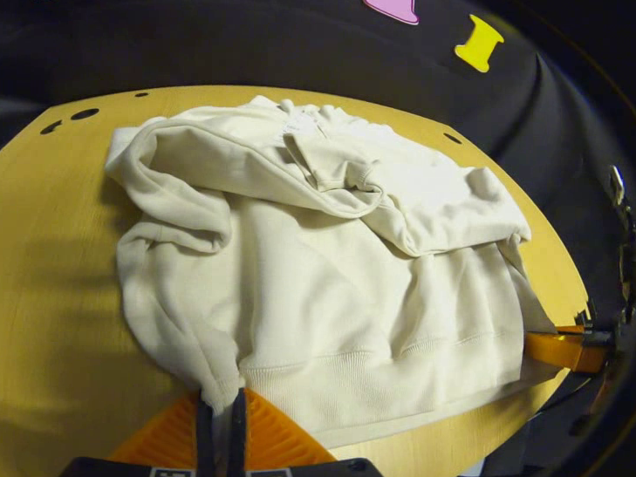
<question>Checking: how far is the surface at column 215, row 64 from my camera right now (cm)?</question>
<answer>It's 43.1 cm away.</answer>
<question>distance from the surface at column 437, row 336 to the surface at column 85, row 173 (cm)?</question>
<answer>About 37.0 cm, straight-line.</answer>
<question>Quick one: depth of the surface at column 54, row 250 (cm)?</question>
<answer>Maybe 14.6 cm.</answer>
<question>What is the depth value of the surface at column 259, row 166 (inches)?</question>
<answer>Its depth is about 6.6 in.</answer>
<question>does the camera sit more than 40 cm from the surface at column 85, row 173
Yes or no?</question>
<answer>no</answer>
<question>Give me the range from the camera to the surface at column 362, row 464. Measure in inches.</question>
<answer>Around 2.3 in.</answer>
